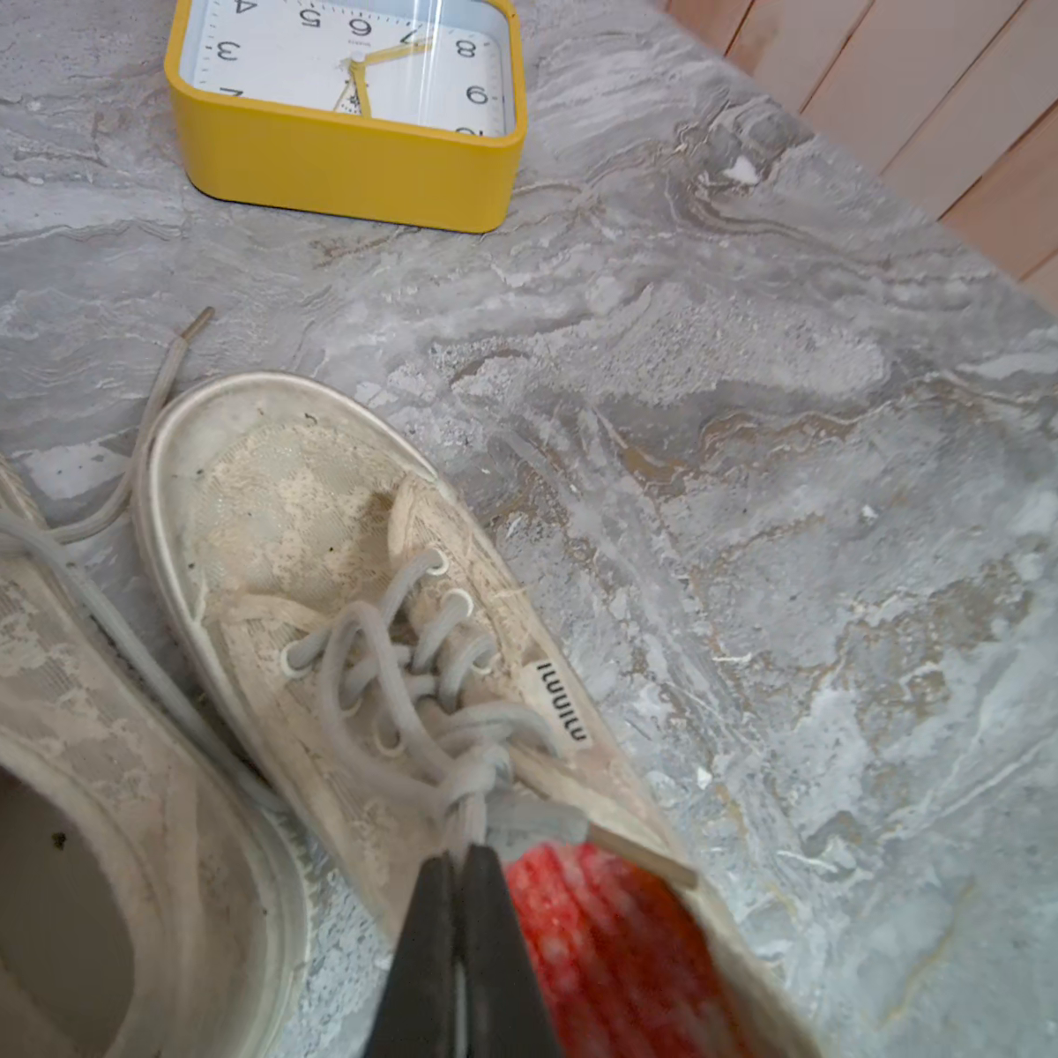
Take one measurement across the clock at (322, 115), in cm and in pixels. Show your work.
Actual size ≈ 13.7 cm
Opposite edges: (175, 115), (525, 115)
Size in pixels = 525 - 175 = 350 px
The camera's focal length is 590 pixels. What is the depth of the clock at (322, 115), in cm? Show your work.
Depth = focal length × actual size / size in pixels = 590 × 13.7 / 350 = 23.1 cm
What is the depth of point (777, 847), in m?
0.208
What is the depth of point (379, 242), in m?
0.261
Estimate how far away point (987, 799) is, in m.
0.228
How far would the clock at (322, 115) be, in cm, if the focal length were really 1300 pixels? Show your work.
Depth = focal length × actual size / size in pixels = 1300 × 13.7 / 350 = 50.9 cm
